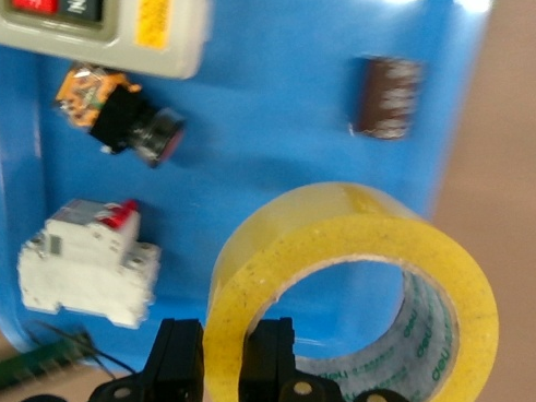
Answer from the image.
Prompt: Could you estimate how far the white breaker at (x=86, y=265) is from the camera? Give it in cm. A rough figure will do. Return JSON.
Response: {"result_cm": 26}

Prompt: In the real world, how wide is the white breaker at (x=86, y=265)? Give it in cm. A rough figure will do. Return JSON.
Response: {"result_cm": 8}

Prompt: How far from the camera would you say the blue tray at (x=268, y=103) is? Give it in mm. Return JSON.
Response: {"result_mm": 254}

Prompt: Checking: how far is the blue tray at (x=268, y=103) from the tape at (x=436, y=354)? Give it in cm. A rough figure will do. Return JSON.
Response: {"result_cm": 16}

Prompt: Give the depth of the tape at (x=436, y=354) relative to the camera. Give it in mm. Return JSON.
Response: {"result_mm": 149}

